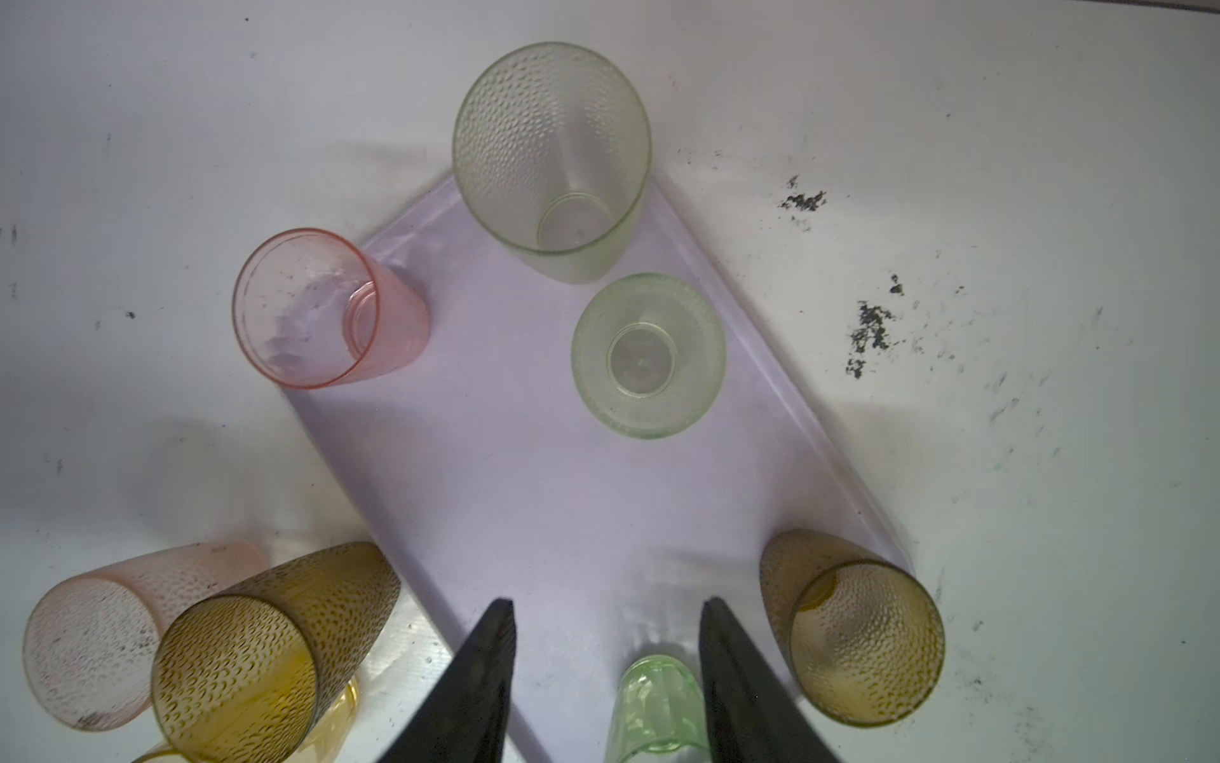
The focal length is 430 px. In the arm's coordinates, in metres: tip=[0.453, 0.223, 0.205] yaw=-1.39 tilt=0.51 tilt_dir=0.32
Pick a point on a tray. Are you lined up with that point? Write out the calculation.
Tray: pixel (506, 499)
Where the gripper would land: (625, 467)
Gap right in the picture ≈ -0.079 m
Gap up in the picture ≈ -0.020 m
Picture right, in the arm's axes = (cos(yaw), sin(yaw)) = (cos(-1.39), sin(-1.39)) = (0.180, -0.984)
Picture up, in the arm's axes = (-sin(yaw), cos(yaw)) = (0.984, 0.180)
Move = gap right * picture right + gap up * picture up = -0.079 * (0.180, -0.984) + (-0.020) * (0.984, 0.180) = (-0.034, 0.074) m
New position = tip + move = (0.453, 0.223) + (-0.034, 0.074) = (0.419, 0.297) m
Length of the move = sqrt((-0.034)^2 + 0.074^2) = 0.081 m
Lined up (within 0.02 m)? 0.081 >= 0.02, so no
